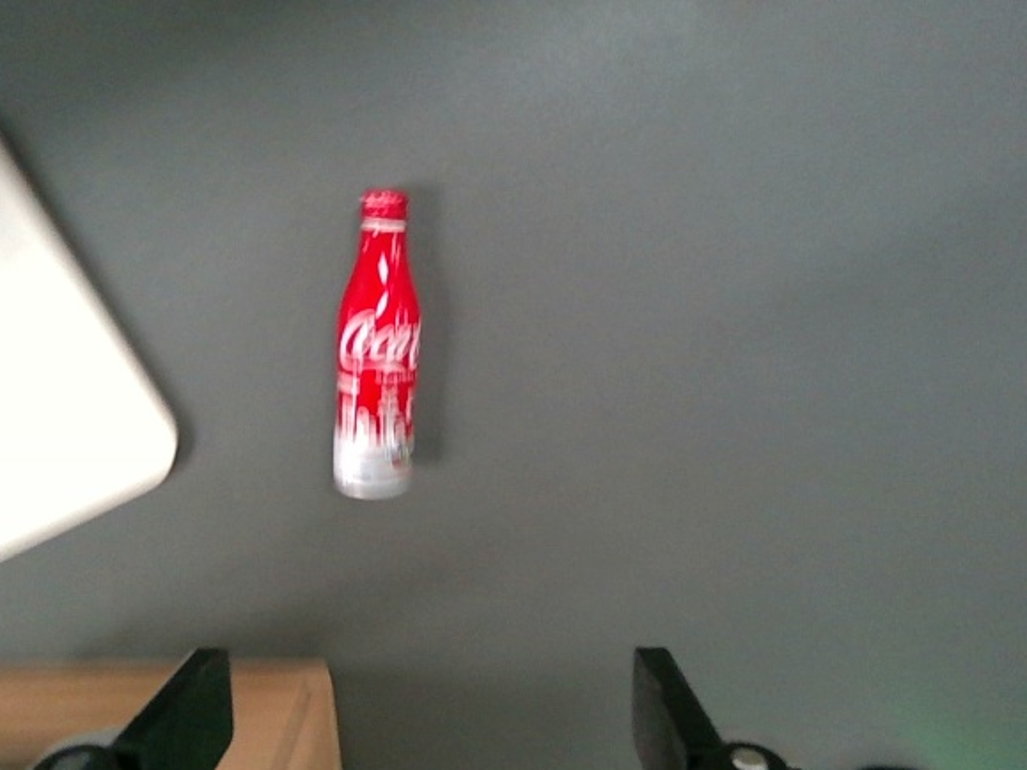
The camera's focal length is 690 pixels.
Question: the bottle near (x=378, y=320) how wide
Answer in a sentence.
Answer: The width across the bottle near (x=378, y=320) works out to 1.9in.

